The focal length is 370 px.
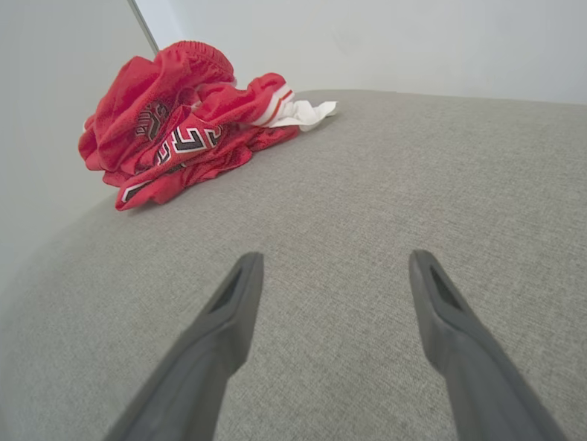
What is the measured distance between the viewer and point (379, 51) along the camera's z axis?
24.24 inches

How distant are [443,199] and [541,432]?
7.47 inches

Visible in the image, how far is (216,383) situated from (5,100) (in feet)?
3.397

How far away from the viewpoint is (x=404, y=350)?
0.158m

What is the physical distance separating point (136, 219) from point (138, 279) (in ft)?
0.318

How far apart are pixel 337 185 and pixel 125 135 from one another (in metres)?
0.223

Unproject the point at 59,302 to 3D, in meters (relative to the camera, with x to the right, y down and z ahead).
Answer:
(-0.196, 0.070, 0.329)

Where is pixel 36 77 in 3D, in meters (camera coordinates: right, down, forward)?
(-0.562, -0.311, 0.898)

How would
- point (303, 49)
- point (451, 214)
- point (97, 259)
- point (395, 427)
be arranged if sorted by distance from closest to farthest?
point (395, 427), point (451, 214), point (97, 259), point (303, 49)

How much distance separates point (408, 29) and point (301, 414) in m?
0.575

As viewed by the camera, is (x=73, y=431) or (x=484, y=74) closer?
(x=73, y=431)

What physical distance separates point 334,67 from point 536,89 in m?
0.369

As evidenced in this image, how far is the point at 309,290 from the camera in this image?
0.210 metres

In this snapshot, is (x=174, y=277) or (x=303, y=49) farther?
(x=303, y=49)

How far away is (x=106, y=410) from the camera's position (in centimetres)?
21.8

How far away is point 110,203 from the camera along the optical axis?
0.446 meters

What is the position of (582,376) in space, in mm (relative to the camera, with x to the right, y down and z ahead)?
(111, 60, 119)

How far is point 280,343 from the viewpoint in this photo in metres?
0.191

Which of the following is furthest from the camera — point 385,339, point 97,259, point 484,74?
point 484,74

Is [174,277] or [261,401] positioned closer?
[261,401]

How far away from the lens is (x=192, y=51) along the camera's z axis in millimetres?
389

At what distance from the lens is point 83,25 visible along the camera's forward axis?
0.933 m

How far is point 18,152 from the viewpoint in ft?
2.971
